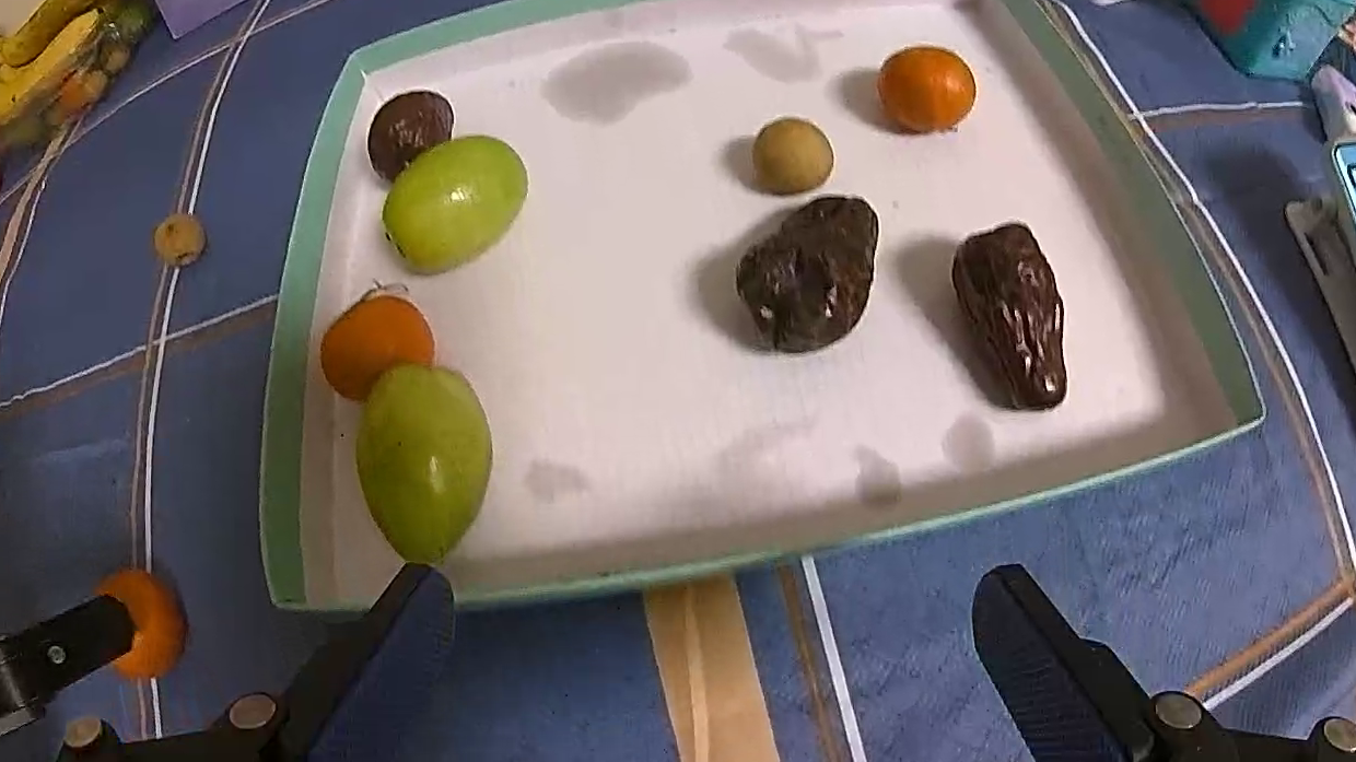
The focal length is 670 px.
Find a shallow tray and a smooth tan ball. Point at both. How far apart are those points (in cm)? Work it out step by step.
Shallow tray: pixel (1055, 68), depth ≈ 22.1 cm
Smooth tan ball: pixel (791, 156), depth ≈ 20.2 cm
Gap across the image ≈ 12.5 cm
Depth gap = 22.1 - 20.2 = 1.9 cm
Straight-line distance = √(gap across the image² + depth gap²) = √(12.5² + 1.9²) = 12.6 cm
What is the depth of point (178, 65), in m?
0.309
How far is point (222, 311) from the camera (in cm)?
22.2
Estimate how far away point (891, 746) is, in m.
0.150
